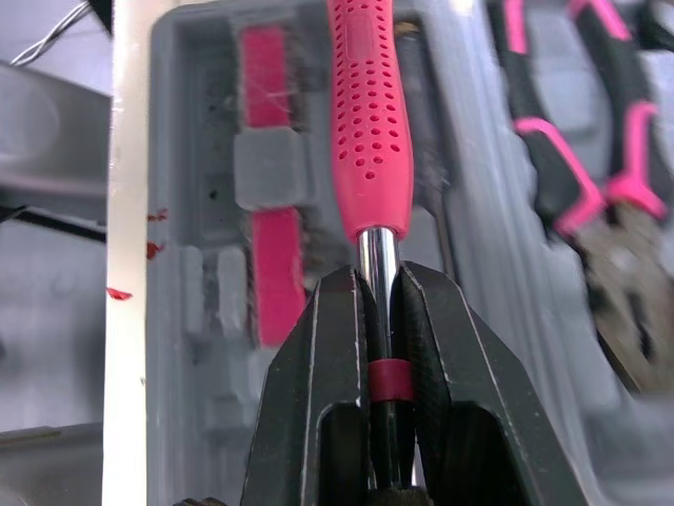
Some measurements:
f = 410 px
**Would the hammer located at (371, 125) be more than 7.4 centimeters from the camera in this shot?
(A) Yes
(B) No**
(A) Yes

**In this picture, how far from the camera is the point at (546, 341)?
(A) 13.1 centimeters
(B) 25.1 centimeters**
(A) 13.1 centimeters

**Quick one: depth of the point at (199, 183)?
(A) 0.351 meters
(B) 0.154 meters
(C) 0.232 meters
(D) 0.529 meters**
(B) 0.154 meters

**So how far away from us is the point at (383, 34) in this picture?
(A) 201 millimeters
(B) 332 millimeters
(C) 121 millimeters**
(C) 121 millimeters

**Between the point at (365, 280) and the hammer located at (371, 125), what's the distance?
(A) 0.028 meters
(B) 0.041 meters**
(B) 0.041 meters

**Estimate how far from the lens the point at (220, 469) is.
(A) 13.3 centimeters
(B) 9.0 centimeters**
(A) 13.3 centimeters

